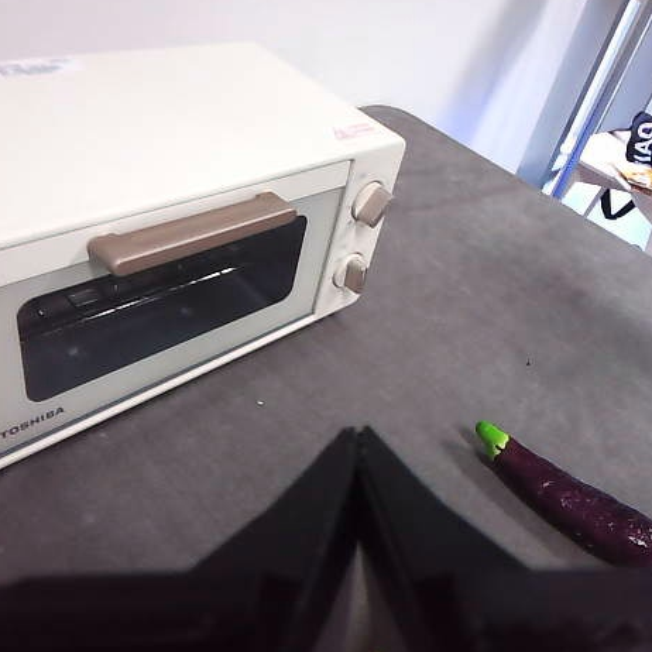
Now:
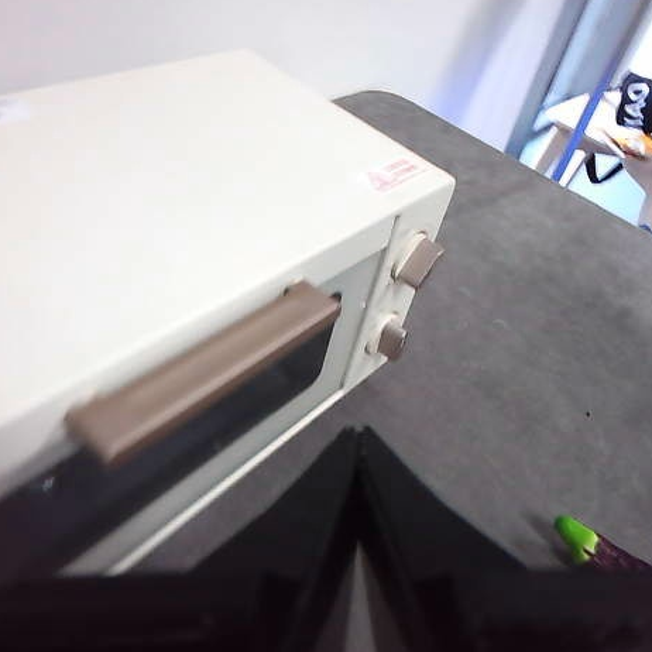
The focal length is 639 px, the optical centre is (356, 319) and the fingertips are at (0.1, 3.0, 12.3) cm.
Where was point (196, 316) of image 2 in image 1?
[187, 195]
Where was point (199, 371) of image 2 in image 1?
[186, 231]
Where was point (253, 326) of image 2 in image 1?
[229, 212]
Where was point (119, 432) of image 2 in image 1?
[125, 253]
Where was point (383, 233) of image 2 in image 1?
[340, 172]
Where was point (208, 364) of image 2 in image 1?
[193, 228]
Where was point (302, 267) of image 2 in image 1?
[271, 182]
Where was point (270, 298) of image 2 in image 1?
[244, 198]
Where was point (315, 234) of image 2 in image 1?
[283, 160]
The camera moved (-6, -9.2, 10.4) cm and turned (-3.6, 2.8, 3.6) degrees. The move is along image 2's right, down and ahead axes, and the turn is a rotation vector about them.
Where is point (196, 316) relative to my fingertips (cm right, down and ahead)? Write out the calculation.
Same point in image 1: (187, 195)
Lens distortion: small
Corrected for the turn = (187, 195) rotated by (3.6, -2.8, -3.6) degrees = (142, 163)
Parallax in y = 163 − 316 = -153 px
Pixels from centre = 163 − 319 = -156 px
Depth = (focal length × move down − pixels from centre × move ahead) ÷ parallax = (639 × (-9.2) − (-156) × 10.4) ÷ (-153) = (-5878.8 − (-1622.4)) ÷ (-153) = -4256.4 ÷ (-153) = 27.8 cm
Right of the camera = (x − centre x) × depth ÷ focal length = (196 − 356) × 27.8 ÷ 639 = -7.0 cm
Down from the camera = (y − centre y) × depth ÷ focal length = (316 − 319) × 27.8 ÷ 639 = -0.1 cm
From the fingertips = (right, down, depth) − fingertips = (-7.0, -0.1, 27.8) − (0.1, 3.0, 12.3) = (-7.1, -3.1, 15.5) cm
Between the fingers? no
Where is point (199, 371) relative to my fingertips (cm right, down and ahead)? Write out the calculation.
Same point in image 1: (186, 231)
Lens distortion: small
Corrected for the turn = (186, 231) rotated by (3.6, -2.8, -3.6) degrees = (144, 200)
Parallax in y = 200 − 371 = -171 px
Pixels from centre = 200 − 319 = -119 px
Depth = (focal length × move down − pixels from centre × move ahead) ÷ parallax = (639 × (-9.2) − (-119) × 10.4) ÷ (-171) = (-5878.8 − (-1237.6)) ÷ (-171) = -4641.2 ÷ (-171) = 27.1 cm
Right of the camera = (x − centre x) × depth ÷ focal length = (199 − 356) × 27.1 ÷ 639 = -6.7 cm
Down from the camera = (y − centre y) × depth ÷ focal length = (371 − 319) × 27.1 ÷ 639 = 2.2 cm
From the fingertips = (right, down, depth) − fingertips = (-6.7, 2.2, 27.1) − (0.1, 3.0, 12.3) = (-6.8, -0.8, 14.8) cm
Between the fingers? no
